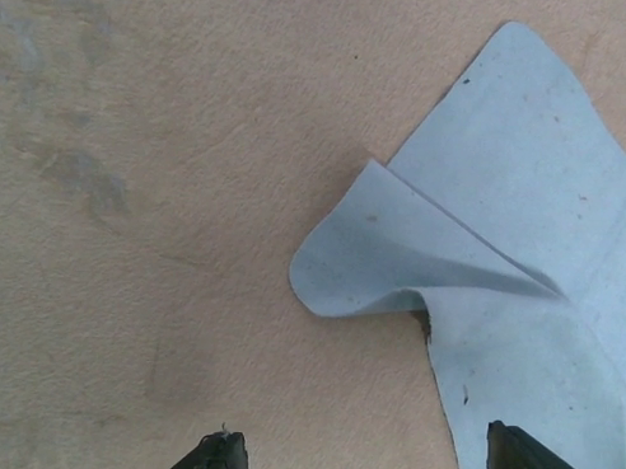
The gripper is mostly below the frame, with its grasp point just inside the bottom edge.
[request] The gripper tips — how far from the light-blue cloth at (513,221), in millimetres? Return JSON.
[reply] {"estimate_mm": 80}
